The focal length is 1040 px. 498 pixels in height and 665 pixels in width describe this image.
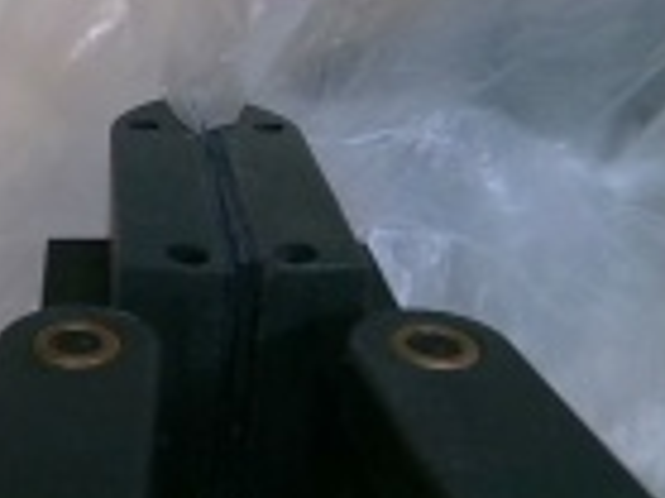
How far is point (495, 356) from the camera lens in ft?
0.259

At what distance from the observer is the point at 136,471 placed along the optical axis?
0.206 ft

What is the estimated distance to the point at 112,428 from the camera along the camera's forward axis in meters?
0.066

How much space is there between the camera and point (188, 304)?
0.271ft

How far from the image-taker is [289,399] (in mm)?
85
